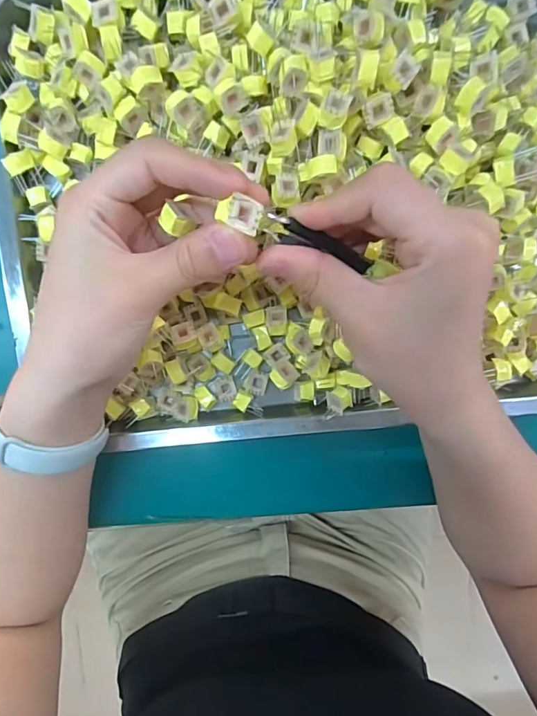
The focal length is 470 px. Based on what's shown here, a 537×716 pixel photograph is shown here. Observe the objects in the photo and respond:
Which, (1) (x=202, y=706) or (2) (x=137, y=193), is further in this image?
(1) (x=202, y=706)

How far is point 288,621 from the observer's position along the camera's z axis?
377 mm

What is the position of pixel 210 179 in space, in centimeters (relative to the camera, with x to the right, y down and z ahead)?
(-2.5, -7.1, 19.8)

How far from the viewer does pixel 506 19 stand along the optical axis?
331mm

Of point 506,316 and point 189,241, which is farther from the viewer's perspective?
point 506,316

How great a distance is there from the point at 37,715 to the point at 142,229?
0.28m

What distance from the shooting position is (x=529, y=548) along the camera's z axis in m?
0.30

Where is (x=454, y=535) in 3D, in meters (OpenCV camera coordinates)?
(0.134, 0.131, 0.339)

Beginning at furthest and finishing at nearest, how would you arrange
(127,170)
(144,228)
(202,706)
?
1. (202,706)
2. (144,228)
3. (127,170)

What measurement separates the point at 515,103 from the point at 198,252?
0.24 meters

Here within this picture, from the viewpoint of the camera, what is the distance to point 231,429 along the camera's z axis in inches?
12.62

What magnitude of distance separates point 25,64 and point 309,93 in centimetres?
17.0

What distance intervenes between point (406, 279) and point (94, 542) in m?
0.47

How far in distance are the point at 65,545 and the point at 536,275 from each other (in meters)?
0.37

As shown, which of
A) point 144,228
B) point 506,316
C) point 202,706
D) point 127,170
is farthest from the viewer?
point 506,316

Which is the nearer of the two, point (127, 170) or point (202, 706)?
point (127, 170)

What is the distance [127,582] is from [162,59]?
46.7 centimetres

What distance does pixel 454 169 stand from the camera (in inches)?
11.77

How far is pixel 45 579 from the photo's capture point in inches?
11.56

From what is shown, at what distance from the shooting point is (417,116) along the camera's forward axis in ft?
0.97

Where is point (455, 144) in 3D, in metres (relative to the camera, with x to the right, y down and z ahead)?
(0.106, -0.121, 0.298)

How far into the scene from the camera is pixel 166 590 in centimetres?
44.7

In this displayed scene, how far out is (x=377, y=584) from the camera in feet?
1.52
